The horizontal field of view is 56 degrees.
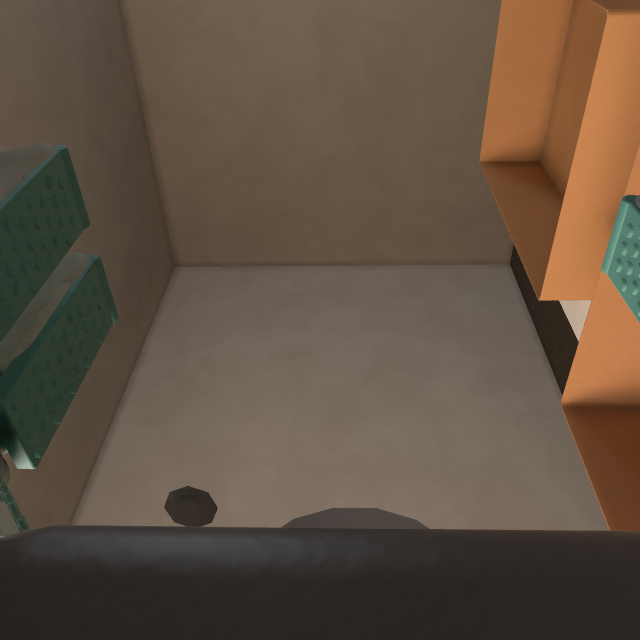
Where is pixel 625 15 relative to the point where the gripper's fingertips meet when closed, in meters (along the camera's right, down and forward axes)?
(0.400, -0.388, 0.671)

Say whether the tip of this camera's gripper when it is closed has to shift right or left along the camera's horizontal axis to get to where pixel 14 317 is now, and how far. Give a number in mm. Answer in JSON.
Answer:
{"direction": "left", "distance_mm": 59}

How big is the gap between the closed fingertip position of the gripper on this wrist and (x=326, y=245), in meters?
4.450

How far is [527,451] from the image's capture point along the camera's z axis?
3.177 meters

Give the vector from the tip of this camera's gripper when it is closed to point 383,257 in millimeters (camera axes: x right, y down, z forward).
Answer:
(478, -459, 4466)

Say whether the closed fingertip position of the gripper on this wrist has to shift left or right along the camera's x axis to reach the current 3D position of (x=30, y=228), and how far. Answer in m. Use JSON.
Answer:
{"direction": "left", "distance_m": 0.059}

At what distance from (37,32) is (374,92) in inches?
79.04

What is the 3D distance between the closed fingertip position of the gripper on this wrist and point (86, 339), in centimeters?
6.1

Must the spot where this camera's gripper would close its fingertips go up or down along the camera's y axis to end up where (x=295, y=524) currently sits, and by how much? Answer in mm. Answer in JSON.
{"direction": "down", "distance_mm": 26}

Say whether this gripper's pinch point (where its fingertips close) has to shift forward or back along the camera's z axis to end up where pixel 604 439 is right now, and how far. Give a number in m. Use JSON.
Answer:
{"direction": "forward", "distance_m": 0.633}

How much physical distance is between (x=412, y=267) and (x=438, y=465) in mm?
1880

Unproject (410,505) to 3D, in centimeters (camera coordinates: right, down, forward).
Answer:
(44.1, 90.3, 293.7)

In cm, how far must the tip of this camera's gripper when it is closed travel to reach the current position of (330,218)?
433.7

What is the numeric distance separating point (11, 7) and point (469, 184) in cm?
291.8

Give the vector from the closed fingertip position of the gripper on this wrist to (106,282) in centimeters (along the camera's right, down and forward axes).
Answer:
(-5.6, 0.8, 1.0)

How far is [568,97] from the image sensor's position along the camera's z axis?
1.370 meters

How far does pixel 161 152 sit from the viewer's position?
4137 millimetres

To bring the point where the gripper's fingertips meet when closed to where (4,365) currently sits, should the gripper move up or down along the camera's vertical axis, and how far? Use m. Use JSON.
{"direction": "down", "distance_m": 0.025}

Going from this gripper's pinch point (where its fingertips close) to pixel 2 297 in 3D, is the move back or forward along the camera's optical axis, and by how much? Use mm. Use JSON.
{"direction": "back", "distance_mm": 31}

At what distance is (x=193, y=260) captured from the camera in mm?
4669
